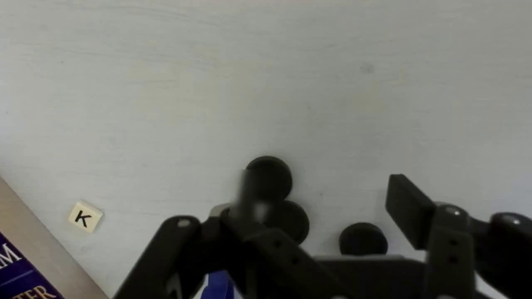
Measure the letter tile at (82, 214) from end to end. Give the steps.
Physical span ≈ 2.0 cm
Endpoints: (72, 209), (97, 223)
Span in the image = sqrt((97 - 72)^2 + (223 - 209)^2) = 29 px
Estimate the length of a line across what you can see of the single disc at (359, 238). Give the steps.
Physical span ≈ 3.0 cm
Endpoints: (338, 238), (386, 238)
Span in the image = 386 - 338 = 48 px
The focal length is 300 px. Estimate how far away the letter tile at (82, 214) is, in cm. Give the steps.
Depth = focal length * physical span / span in the image = 300 * 2.0 / 29 = 20.7 cm
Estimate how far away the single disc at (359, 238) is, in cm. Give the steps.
Depth = focal length * physical span / span in the image = 300 * 3.0 / 48 = 18.8 cm
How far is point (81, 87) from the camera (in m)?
0.185
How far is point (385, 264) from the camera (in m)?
0.094
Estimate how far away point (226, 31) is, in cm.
16.7
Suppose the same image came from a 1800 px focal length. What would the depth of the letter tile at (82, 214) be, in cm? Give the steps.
Depth = focal length * physical span / span in the image = 1800 * 2.0 / 29 = 124.1 cm
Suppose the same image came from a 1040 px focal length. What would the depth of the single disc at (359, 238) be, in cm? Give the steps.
Depth = focal length * physical span / span in the image = 1040 * 3.0 / 48 = 65.0 cm
